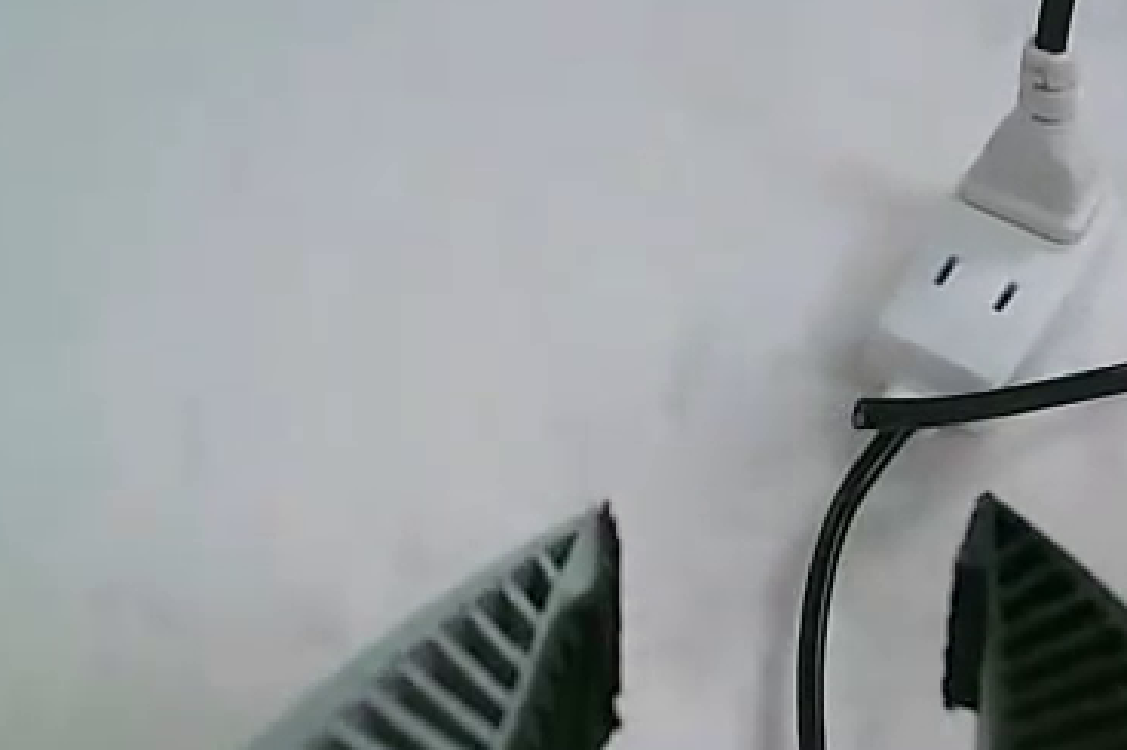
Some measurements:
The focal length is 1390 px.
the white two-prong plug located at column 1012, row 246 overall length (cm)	4.9
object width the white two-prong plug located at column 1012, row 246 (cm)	2.5
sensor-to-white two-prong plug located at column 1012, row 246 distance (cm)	22.7
